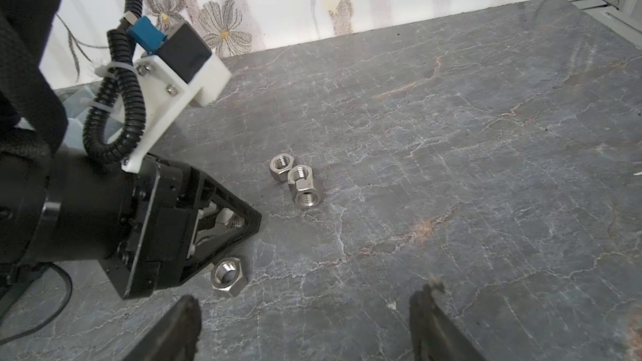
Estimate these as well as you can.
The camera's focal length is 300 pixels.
Query: Tell me the distance from the viewpoint to the silver nut at <229, 281>.
A) 0.058 metres B) 0.232 metres C) 0.116 metres D) 0.464 metres
Result: B
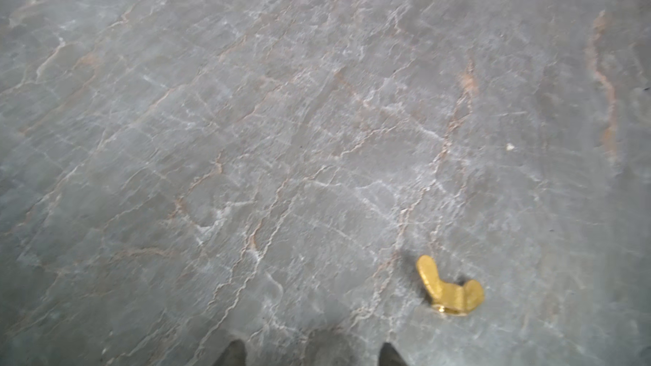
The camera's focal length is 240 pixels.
Query: Tell me the distance from the viewpoint to the brass wing nut at <454, 299>.
A) 0.244 metres B) 1.081 metres C) 0.116 metres D) 0.514 metres
Result: C
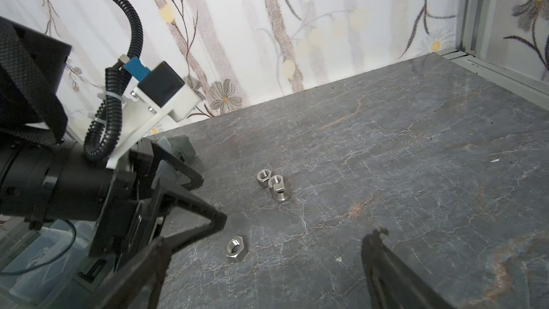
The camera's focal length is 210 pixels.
Query: Tell me the distance from the viewpoint to the silver nut at <235, 250>.
A) 0.483 metres B) 0.258 metres
Result: B
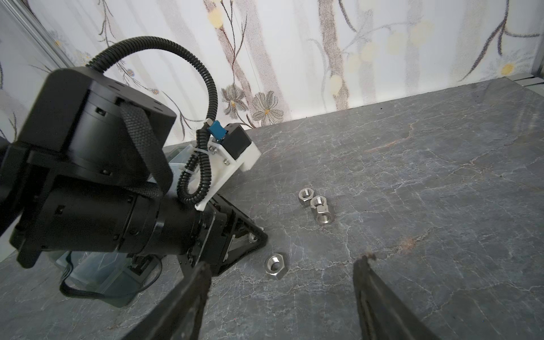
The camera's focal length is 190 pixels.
Query: Tell me the distance from the viewpoint to the silver nut at <274, 265>.
A) 0.242 metres B) 0.433 metres C) 0.774 metres D) 0.135 metres
Result: A
